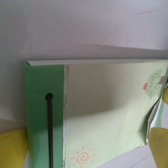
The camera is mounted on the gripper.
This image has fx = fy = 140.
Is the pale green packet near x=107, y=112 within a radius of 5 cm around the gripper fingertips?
Yes.
